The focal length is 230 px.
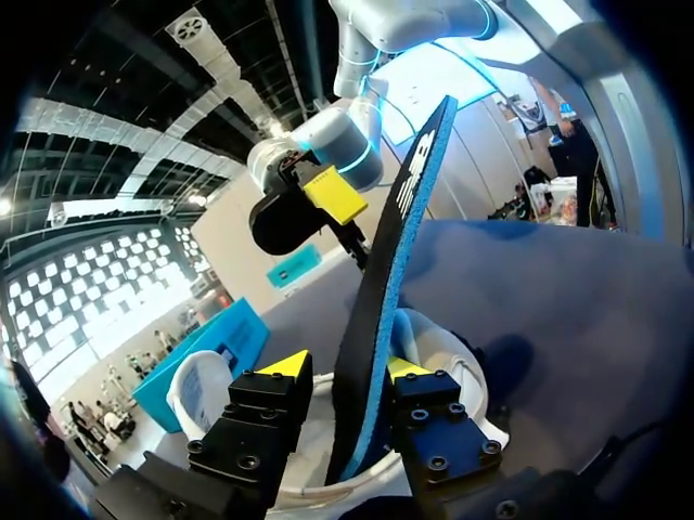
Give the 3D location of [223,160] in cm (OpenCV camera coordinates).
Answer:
(-340.3, -293.8, 530.9)

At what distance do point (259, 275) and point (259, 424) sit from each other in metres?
2.503

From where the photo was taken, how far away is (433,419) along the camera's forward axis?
62 mm

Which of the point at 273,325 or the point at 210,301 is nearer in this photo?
the point at 273,325

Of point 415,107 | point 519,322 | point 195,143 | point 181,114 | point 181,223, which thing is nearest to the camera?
point 519,322

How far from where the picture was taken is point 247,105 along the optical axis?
4.034m

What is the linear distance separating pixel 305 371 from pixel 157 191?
7.457 m

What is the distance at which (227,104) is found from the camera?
390.4 centimetres

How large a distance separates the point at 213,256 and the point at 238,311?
86.44 inches

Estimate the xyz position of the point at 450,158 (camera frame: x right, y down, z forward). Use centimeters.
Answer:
(105.9, -107.5, 195.6)

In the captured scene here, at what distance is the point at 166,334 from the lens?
5121mm

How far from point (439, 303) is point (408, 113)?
174.0 centimetres

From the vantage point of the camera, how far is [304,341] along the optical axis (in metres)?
0.464

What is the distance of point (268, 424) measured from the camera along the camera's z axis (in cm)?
6.0

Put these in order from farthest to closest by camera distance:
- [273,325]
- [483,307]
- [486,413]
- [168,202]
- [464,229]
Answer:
[168,202] → [273,325] → [464,229] → [483,307] → [486,413]

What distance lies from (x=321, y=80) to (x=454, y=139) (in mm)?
4343

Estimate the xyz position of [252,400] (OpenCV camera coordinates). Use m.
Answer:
(-0.035, 0.051, 0.070)

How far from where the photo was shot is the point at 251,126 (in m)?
5.108

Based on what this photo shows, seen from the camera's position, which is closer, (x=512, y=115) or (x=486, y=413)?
(x=486, y=413)

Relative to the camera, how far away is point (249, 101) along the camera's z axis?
3.958 m

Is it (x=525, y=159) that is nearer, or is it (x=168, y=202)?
(x=525, y=159)

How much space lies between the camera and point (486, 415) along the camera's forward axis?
0.406ft

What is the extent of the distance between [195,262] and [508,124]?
7.848 meters
